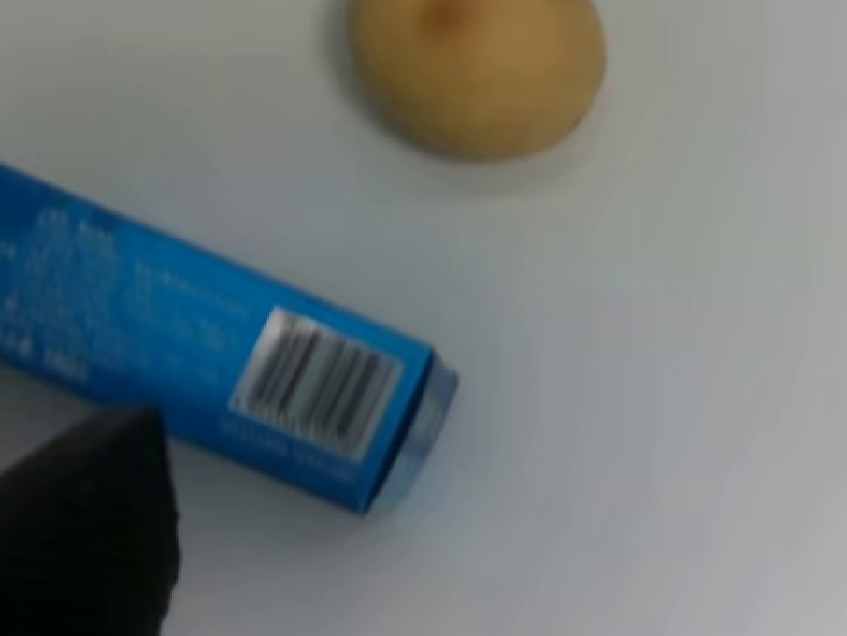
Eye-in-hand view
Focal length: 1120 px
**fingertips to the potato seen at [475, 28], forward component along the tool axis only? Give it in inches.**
That'd be 8 in.

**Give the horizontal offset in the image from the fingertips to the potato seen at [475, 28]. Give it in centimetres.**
Approximately 3 cm to the left.

